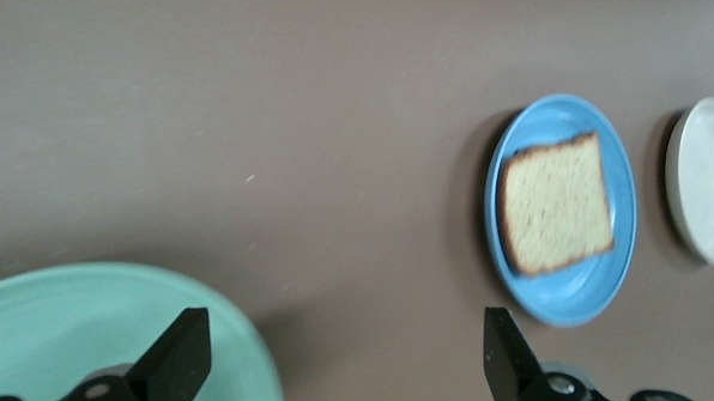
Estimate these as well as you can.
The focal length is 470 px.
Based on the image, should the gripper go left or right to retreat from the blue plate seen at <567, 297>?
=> left
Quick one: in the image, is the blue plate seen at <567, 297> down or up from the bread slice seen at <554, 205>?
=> down
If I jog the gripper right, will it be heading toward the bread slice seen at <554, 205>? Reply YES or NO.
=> YES
